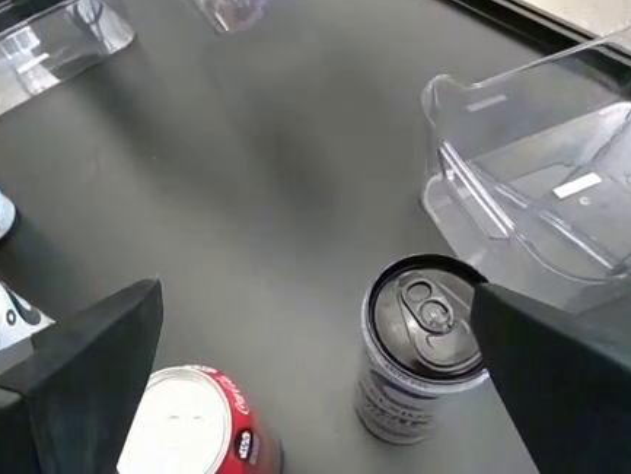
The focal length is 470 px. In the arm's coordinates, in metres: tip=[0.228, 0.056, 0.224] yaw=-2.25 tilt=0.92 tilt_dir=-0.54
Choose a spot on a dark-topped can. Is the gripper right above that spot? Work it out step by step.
Dark-topped can: pixel (426, 336)
Where the gripper would land: (355, 429)
Error right in the picture: about 0.034 m
Error up in the picture: about 0.014 m
Picture right, in the arm's axes = (cos(yaw), sin(yaw)) = (cos(-2.25), sin(-2.25)) = (-0.628, -0.778)
Picture up, in the arm's axes = (-sin(yaw), cos(yaw)) = (0.778, -0.628)
Move = error right * picture right + error up * picture up = 0.034 * (-0.628, -0.778) + 0.014 * (0.778, -0.628) = (-0.010, -0.035) m
Goal = tip + move = (0.228, 0.056) + (-0.010, -0.035) = (0.218, 0.021) m
Length of the move = sqrt((-0.010)^2 + (-0.035)^2) = 0.036 m
Lined up (within 0.02 m)? 0.036 >= 0.02, so no
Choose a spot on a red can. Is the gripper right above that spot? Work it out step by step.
Red can: pixel (188, 416)
Where the gripper would land: (355, 429)
Error right in the picture: about -0.070 m
Error up in the picture: about -0.009 m (measured parallel to the ground, though from here the point appears above the landing spot)
Picture right, in the arm's axes = (cos(yaw), sin(yaw)) = (cos(-2.25), sin(-2.25)) = (-0.628, -0.778)
Picture up, in the arm's axes = (-sin(yaw), cos(yaw)) = (0.778, -0.628)
Move = error right * picture right + error up * picture up = -0.070 * (-0.628, -0.778) + (-0.009) * (0.778, -0.628) = (0.037, 0.060) m
Goal = tip + move = (0.228, 0.056) + (0.037, 0.060) = (0.265, 0.116) m
Length of the move = sqrt(0.037^2 + 0.060^2) = 0.070 m
Lined up (within 0.02 m)? 0.070 >= 0.02, so no
